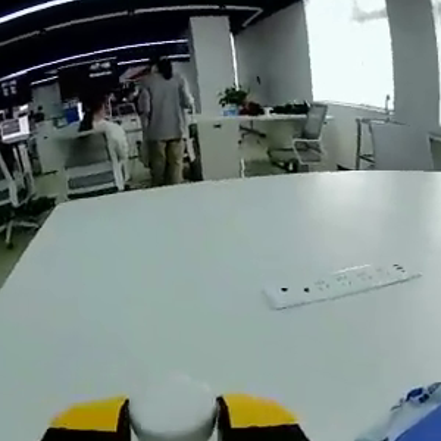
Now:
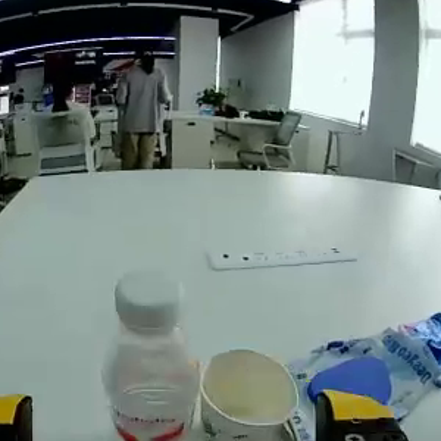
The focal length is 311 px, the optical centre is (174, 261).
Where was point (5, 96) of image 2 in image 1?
[24, 116]
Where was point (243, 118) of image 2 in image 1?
[268, 114]
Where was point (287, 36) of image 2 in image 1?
[299, 25]
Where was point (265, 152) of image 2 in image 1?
[295, 147]
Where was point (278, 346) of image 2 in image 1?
[354, 403]
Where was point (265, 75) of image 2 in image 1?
[283, 68]
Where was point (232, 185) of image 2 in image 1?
[273, 198]
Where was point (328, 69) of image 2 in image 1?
[346, 56]
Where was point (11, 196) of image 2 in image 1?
[42, 217]
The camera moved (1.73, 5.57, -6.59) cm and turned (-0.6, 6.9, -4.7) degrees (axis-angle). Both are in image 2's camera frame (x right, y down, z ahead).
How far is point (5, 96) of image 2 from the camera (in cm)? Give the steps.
Match in image 1: (24, 116)
Lens distortion: too large to triangulate
Depth ≈ 259.8 cm
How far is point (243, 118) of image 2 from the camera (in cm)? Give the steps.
Match in image 1: (268, 114)
Lens distortion: too large to triangulate
Depth ≈ 318.7 cm
